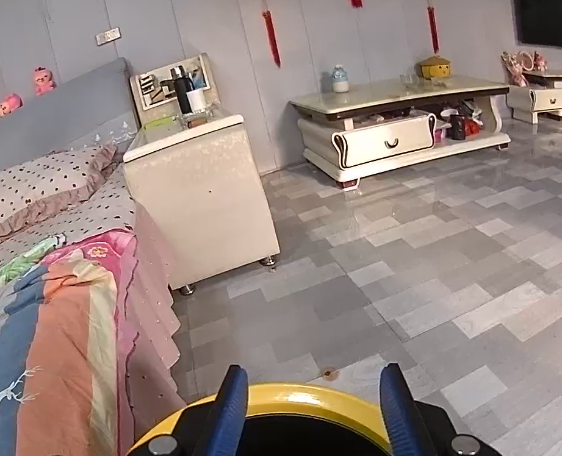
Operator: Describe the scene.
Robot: This is a room with grey walls and a floor patterned in shades of grey. A bed with colourful bedding is on the left beside a cream cabinet, and a low cream table with a drawer stands near the wall. Red decorations hang on the wall, and a yellow-rimmed object sits between the gripper's jaws.
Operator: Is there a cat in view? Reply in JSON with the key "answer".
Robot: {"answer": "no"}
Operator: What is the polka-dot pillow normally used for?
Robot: Resting your head
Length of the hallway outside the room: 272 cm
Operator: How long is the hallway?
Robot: The hallway is 272 cm long.
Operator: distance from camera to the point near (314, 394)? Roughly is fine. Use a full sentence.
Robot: The point near (314, 394) is at a depth of 1 ft.
